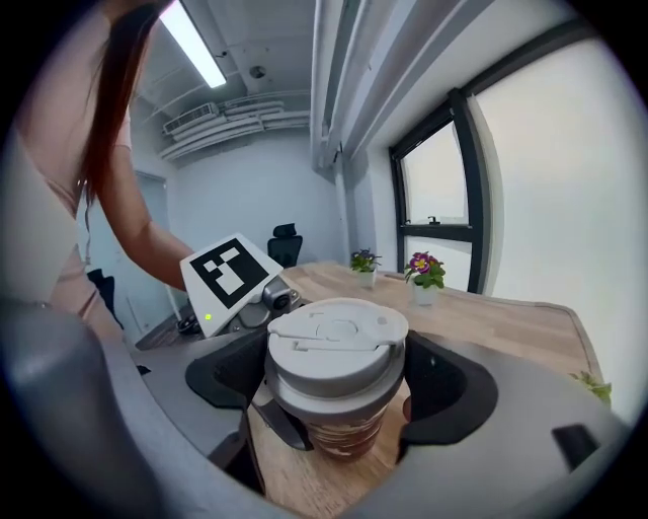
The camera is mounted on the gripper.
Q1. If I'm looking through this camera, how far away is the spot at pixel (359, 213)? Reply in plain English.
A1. 6.5 ft from the camera.

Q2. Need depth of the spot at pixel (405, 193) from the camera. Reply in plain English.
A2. Approximately 4.6 ft.

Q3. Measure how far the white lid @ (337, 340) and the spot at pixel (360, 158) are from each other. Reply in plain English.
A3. Straight line: 6.5 ft.

